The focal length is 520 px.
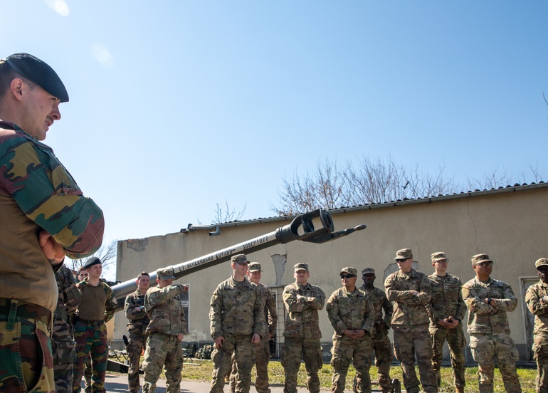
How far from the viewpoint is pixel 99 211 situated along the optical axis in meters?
2.14

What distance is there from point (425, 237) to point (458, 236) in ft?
2.92

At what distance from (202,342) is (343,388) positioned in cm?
1058

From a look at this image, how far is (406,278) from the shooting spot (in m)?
8.56

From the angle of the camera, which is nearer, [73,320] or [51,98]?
[51,98]

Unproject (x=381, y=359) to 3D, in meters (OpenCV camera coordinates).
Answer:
(1.93, 2.92, 9.28)

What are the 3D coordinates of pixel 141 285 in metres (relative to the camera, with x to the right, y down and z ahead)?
(-2.40, 1.62, 9.46)

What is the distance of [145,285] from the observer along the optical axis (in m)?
9.48

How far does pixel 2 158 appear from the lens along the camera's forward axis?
6.58 feet

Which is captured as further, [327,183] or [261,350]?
[327,183]

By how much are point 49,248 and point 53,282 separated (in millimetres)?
165

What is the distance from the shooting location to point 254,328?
7896 mm

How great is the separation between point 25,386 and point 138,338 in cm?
770

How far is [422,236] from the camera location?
14.9 metres

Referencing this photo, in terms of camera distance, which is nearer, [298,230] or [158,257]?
[298,230]

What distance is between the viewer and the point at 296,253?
54.8 ft

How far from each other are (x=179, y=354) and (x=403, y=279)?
3.77m

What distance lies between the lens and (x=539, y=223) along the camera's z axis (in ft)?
45.0

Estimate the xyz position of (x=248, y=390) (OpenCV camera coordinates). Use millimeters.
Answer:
(-385, 2884, 7685)

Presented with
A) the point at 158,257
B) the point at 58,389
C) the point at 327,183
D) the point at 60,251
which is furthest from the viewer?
the point at 327,183

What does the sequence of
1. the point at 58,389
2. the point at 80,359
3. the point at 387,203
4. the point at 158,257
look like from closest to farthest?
1. the point at 58,389
2. the point at 80,359
3. the point at 387,203
4. the point at 158,257

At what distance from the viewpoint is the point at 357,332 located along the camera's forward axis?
8411 millimetres

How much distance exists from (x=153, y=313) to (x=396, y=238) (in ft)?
30.4
